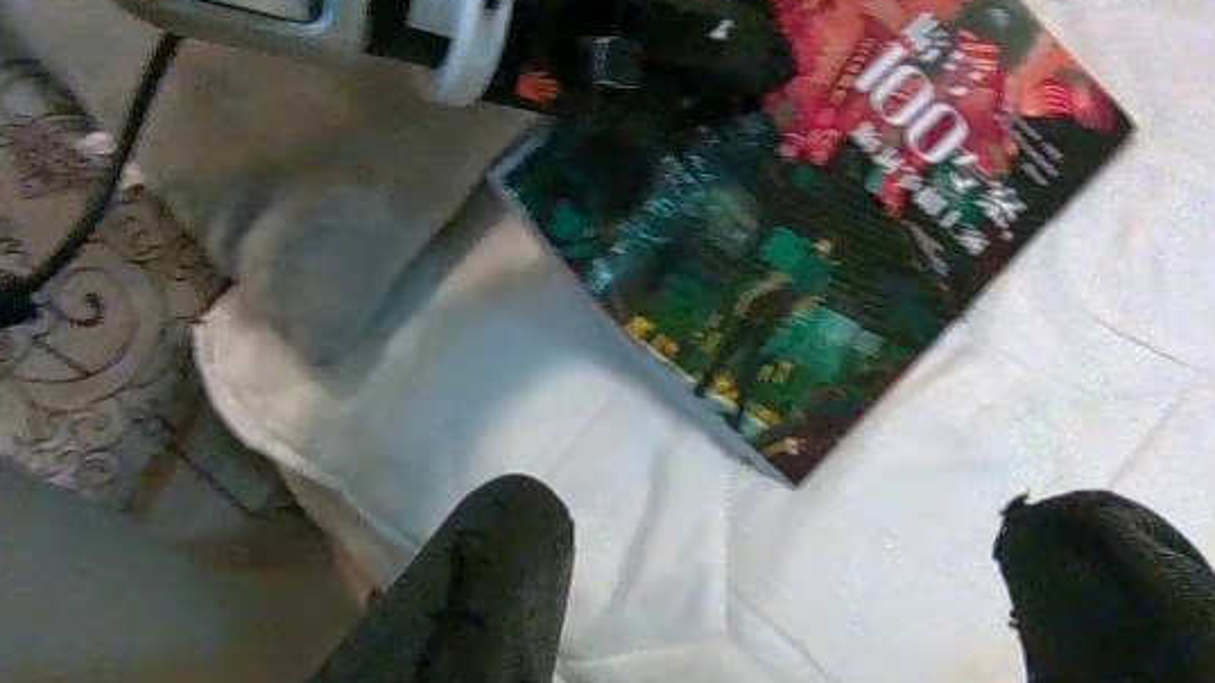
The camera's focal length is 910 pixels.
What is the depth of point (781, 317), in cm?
30.8
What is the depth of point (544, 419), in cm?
33.0
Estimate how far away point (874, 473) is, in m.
0.281
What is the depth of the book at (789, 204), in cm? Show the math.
Physical size ≈ 18.4 cm
Opposite edges: (632, 338), (1023, 5)
Apparent size = √((1023 - 632)² + (338 - 5)²) = 514 px
Depth = focal length · physical size / apparent size = 910 · 18.4 / 514 = 32.6 cm
